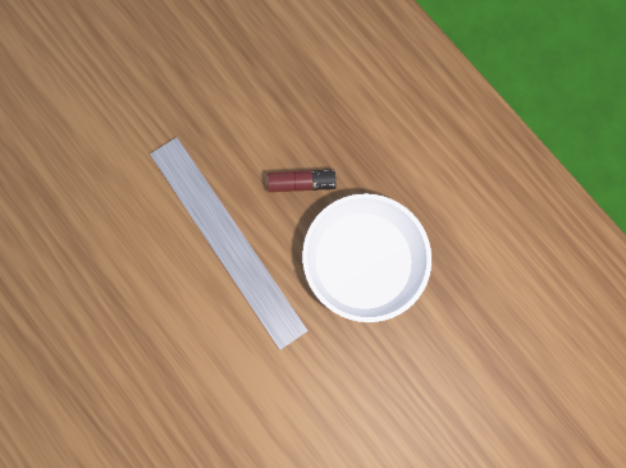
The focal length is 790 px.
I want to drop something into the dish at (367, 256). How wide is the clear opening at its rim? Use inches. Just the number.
4.7

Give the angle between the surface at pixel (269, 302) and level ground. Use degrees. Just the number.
0

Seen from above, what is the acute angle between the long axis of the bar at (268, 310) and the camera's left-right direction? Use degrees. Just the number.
55

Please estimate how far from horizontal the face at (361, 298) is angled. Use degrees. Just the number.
0

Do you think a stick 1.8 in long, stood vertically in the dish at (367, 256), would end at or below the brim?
Nope

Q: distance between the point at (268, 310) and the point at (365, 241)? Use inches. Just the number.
4.8

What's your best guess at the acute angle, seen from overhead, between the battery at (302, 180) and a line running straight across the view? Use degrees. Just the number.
4

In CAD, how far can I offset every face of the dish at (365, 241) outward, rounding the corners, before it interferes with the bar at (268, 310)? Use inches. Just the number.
1.2

